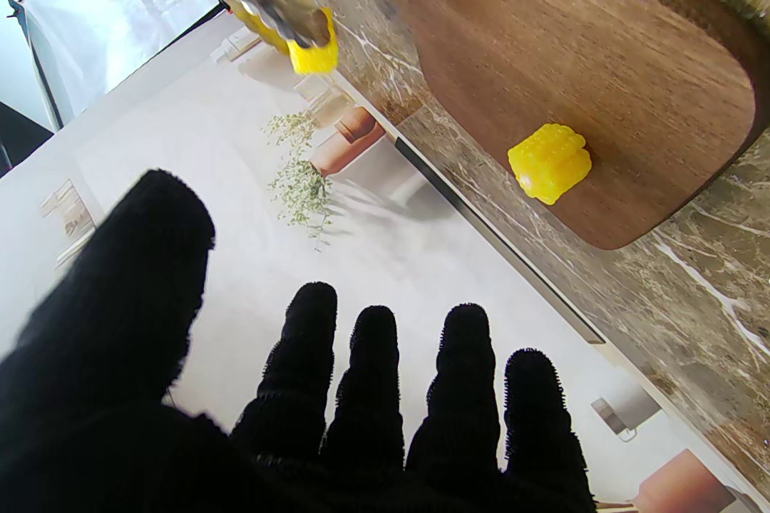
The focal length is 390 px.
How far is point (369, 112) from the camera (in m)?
0.78
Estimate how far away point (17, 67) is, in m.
2.51
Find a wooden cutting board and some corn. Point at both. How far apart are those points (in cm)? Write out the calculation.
Wooden cutting board: pixel (650, 72), depth ≈ 18.0 cm
Corn: pixel (549, 159), depth ≈ 25.1 cm
Gap in the image plane ≈ 2.5 cm
Depth gap = 25.1 − 18.0 = 7.1 cm
Total distance = √(gap in the image plane² + depth gap²) = √(2.5² + 7.1²) = 7.5 cm
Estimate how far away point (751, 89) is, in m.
0.15
